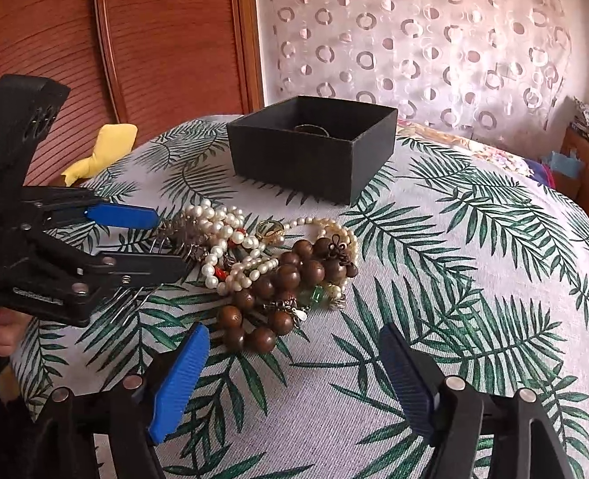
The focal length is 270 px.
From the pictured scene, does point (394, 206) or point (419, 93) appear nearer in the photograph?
point (394, 206)

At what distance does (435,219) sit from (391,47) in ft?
6.44

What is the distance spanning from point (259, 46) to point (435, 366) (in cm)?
251.0

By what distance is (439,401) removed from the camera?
0.06 meters

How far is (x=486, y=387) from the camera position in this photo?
101 mm

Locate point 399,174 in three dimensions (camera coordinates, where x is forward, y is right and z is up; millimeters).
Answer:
(260, 106, 67)

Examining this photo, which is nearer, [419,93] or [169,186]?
[169,186]

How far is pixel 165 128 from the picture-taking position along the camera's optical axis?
0.93 meters

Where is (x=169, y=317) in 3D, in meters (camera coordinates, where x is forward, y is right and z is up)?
(0.150, -0.077, -0.047)

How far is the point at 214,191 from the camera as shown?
0.840 feet

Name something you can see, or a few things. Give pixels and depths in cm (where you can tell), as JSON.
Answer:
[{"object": "gold ring", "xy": [271, 230]}, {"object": "patterned curtain", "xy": [429, 45], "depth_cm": 136.4}, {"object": "yellow cloth", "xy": [103, 152], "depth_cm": 52.2}, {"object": "open black box", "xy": [295, 165], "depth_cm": 22.1}]

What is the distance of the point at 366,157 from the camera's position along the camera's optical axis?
210 millimetres

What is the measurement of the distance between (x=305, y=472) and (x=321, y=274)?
100mm

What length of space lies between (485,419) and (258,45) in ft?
8.28

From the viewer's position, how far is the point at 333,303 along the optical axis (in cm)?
14.4

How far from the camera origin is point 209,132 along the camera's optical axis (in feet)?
1.31

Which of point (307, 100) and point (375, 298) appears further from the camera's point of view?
point (307, 100)

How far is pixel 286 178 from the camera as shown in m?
0.24
